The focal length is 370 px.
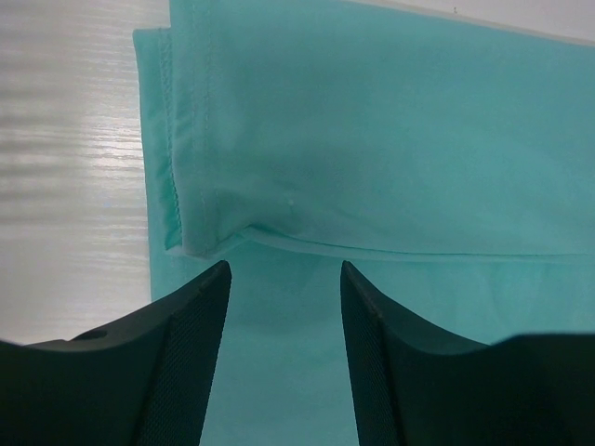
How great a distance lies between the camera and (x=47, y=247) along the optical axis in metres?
0.17

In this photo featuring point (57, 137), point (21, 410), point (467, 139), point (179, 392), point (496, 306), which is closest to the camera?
point (21, 410)

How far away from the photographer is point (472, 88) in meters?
0.19

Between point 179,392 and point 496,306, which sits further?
point 496,306

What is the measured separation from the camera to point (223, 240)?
18.3 centimetres

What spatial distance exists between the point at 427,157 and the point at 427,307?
0.297ft

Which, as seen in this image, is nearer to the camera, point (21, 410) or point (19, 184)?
point (21, 410)

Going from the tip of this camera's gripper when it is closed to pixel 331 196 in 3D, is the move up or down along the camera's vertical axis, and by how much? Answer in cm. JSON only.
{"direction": "up", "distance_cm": 3.2}

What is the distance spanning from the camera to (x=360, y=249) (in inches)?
7.94

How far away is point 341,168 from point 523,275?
14.4 cm

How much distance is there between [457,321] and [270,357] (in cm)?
12.0

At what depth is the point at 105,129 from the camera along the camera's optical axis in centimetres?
16.1

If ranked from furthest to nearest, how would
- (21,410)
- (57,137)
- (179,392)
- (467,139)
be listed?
(467,139)
(57,137)
(179,392)
(21,410)

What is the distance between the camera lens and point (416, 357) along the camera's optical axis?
0.179 ft

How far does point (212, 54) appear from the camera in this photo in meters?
0.16

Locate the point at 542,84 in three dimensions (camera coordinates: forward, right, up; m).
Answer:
(0.200, 0.136, 0.079)

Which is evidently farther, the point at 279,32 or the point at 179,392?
the point at 279,32

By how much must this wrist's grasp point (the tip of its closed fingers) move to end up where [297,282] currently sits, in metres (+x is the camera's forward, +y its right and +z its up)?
(0.049, 0.006, -0.014)

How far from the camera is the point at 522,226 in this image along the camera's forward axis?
221 millimetres

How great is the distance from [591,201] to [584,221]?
1.3 centimetres

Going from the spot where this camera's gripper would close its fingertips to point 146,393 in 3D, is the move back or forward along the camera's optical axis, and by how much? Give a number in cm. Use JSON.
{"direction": "back", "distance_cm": 8.2}

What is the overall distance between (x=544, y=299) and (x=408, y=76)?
0.17m

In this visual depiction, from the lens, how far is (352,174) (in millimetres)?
190

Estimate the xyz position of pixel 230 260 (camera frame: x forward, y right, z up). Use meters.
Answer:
(0.187, -0.034, -0.017)

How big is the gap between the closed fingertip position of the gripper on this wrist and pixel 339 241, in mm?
57

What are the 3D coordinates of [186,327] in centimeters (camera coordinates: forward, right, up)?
(9.1, -2.8, -2.5)

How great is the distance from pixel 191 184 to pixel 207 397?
0.321 feet
